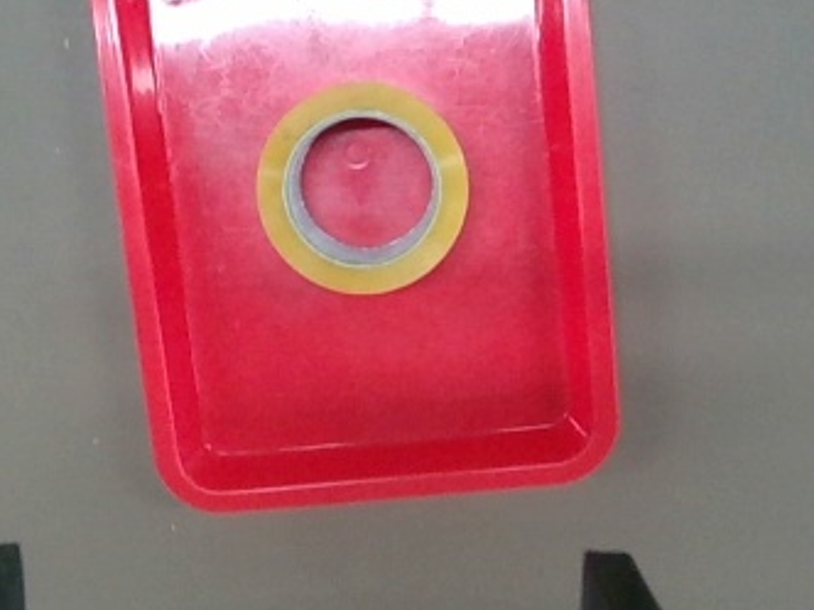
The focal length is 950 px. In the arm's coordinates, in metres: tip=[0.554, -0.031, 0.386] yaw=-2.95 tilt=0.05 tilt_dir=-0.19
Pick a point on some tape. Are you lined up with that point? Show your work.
Tape: pixel (349, 268)
Spot straight below the gripper: (379, 279)
Error right in the picture ~ -0.015 m
Error up in the picture ~ 0.006 m
Picture right, in the arm's axes = (cos(yaw), sin(yaw)) = (cos(-2.95), sin(-2.95)) = (-0.982, -0.190)
Picture up, in the arm's axes = (-sin(yaw), cos(yaw)) = (0.190, -0.982)
Move = error right * picture right + error up * picture up = -0.015 * (-0.982, -0.190) + 0.006 * (0.190, -0.982) = (0.016, -0.003) m
Target = tip + move = (0.554, -0.031) + (0.016, -0.003) = (0.570, -0.034) m
Distance to move = sqrt(0.016**2 + (-0.003)**2) = 0.016 m
Lined up (within 0.02 m)? 0.016 < 0.02, so yes
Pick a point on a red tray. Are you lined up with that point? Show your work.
Red tray: pixel (327, 366)
Spot straight below the gripper: (379, 279)
Error right in the picture ~ -0.033 m
Error up in the picture ~ -0.059 m
Picture right, in the arm's axes = (cos(yaw), sin(yaw)) = (cos(-2.95), sin(-2.95)) = (-0.982, -0.190)
Picture up, in the arm's axes = (-sin(yaw), cos(yaw)) = (0.190, -0.982)
Move = error right * picture right + error up * picture up = -0.033 * (-0.982, -0.190) + (-0.059) * (0.190, -0.982) = (0.021, 0.064) m
Target = tip + move = (0.554, -0.031) + (0.021, 0.064) = (0.575, 0.033) m
Distance to move = sqrt(0.021**2 + 0.064**2) = 0.067 m
Lined up (within 0.02 m)? 0.067 >= 0.02, so no
